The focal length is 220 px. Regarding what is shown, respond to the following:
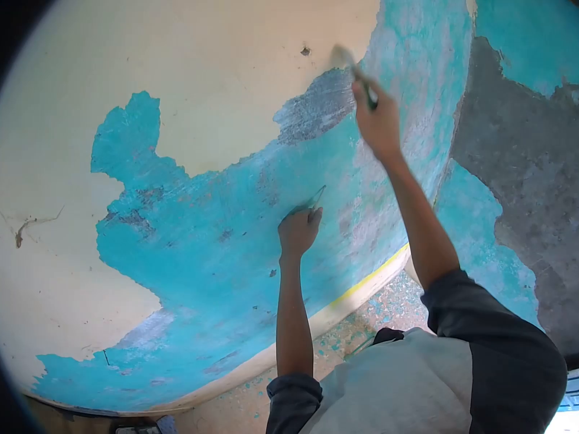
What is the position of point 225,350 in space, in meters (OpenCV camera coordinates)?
(-0.320, 0.622, 0.888)

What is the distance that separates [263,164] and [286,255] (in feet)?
0.653

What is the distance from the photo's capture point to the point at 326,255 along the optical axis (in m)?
0.795

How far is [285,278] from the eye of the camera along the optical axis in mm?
454

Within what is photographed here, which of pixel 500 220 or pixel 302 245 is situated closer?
pixel 302 245

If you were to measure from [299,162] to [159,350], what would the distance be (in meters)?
0.768

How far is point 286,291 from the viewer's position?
43.8 cm

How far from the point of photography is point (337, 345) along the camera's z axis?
1.771 meters

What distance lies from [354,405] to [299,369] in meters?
0.170

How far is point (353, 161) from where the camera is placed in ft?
1.739

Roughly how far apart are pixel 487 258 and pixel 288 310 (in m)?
1.294

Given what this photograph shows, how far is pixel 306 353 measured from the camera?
38.2 centimetres

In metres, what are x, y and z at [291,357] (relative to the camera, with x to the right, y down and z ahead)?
(-0.004, 0.273, 0.372)

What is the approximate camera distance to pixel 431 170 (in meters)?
0.856

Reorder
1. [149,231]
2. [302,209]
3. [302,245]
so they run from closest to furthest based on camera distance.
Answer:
[149,231], [302,245], [302,209]

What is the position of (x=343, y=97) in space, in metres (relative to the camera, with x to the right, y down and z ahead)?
(0.100, -0.236, 0.382)

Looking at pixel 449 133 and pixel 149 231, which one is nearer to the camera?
pixel 149 231

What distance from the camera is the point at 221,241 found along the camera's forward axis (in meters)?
0.464

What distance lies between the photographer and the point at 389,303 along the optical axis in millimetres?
1884

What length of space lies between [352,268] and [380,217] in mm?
331

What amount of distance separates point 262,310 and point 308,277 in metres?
0.216

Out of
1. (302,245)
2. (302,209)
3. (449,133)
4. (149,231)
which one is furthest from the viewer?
(449,133)
